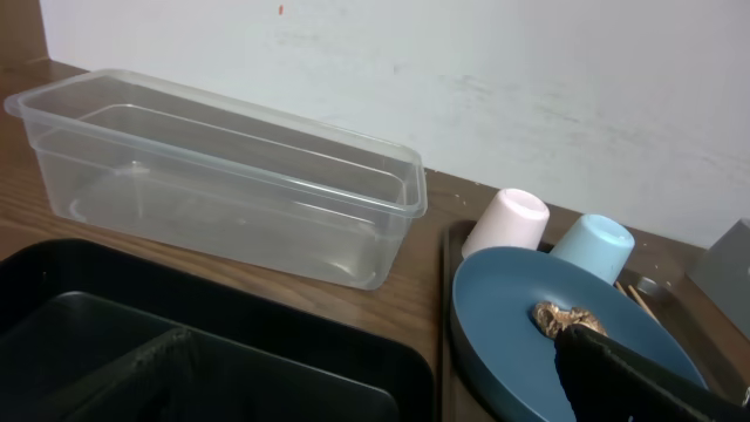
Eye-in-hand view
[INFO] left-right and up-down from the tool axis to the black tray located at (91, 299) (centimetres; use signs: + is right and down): [-20.0, 9.9]
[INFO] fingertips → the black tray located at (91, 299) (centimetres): 26.2
